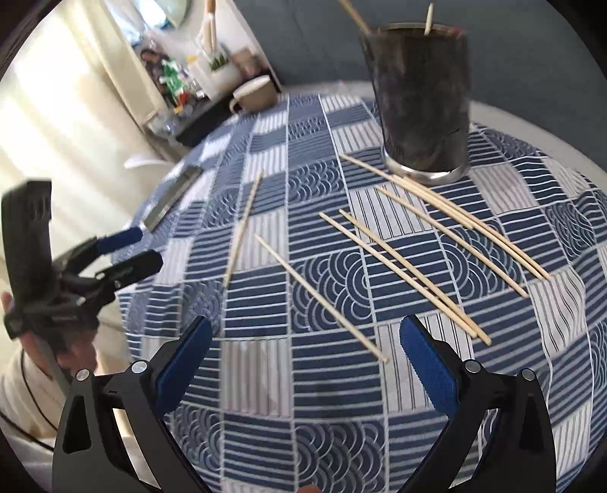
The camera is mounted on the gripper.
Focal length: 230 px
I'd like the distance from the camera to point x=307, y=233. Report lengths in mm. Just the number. 252
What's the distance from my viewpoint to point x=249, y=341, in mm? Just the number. 213
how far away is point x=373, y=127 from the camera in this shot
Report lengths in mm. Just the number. 309
